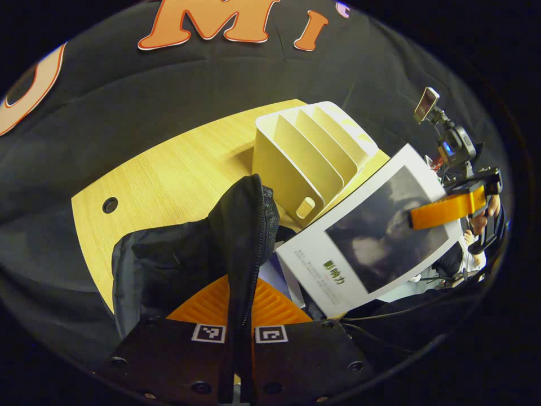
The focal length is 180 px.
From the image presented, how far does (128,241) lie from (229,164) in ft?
1.15

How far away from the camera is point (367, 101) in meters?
0.84

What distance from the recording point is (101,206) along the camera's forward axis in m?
0.34

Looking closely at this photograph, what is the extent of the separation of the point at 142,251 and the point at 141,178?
0.877 feet

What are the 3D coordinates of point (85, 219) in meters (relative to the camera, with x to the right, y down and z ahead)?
(-0.509, 0.049, 0.300)

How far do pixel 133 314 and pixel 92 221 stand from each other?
0.32 meters

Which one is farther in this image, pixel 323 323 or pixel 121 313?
pixel 121 313

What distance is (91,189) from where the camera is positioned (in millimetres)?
348

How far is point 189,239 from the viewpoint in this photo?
308 mm

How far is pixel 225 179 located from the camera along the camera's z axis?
46.7 centimetres

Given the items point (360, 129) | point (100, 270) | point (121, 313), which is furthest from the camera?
point (360, 129)

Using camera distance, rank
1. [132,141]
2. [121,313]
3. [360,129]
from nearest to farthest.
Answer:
[121,313]
[132,141]
[360,129]

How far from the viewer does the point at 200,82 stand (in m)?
0.37

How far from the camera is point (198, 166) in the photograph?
1.554 ft

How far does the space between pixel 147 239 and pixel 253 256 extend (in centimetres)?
28.8

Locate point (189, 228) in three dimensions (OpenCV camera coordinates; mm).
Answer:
(-157, 57, 324)

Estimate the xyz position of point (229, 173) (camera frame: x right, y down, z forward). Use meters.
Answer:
(-0.111, -0.091, 0.481)

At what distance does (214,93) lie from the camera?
45.5 centimetres

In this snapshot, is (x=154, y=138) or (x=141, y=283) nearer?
(x=141, y=283)

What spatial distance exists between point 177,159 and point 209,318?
517 mm

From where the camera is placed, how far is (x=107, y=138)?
0.987 ft

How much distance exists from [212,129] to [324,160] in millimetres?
424

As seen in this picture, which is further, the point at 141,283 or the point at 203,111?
the point at 203,111
